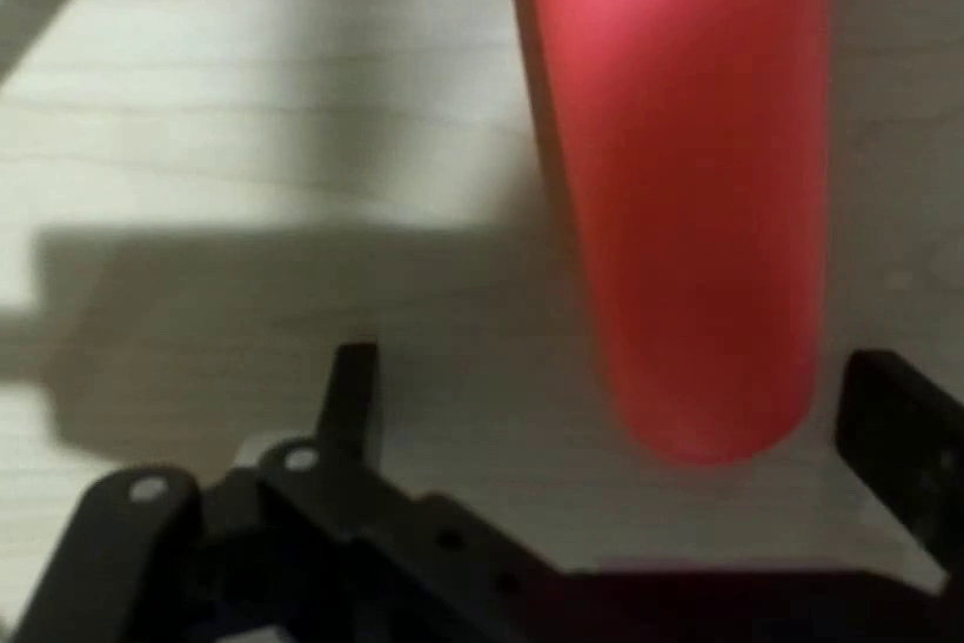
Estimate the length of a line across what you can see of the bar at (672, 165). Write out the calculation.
Physical size ≈ 4.5 cm
Edge pixels: (542, 166), (827, 164)
Size in pixels = sqrt((827 - 542)^2 + (166 - 164)^2) = 285 px
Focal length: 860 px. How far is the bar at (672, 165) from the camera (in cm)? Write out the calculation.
Distance from the camera = focal length * physical size / size in pixels = 860 * 4.5 / 285 = 13.6 cm
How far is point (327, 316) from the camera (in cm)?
15.8
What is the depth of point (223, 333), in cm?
16.0
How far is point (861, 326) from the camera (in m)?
0.157
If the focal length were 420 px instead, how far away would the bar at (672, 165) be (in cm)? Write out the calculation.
Distance from the camera = focal length * physical size / size in pixels = 420 * 4.5 / 285 = 6.6 cm
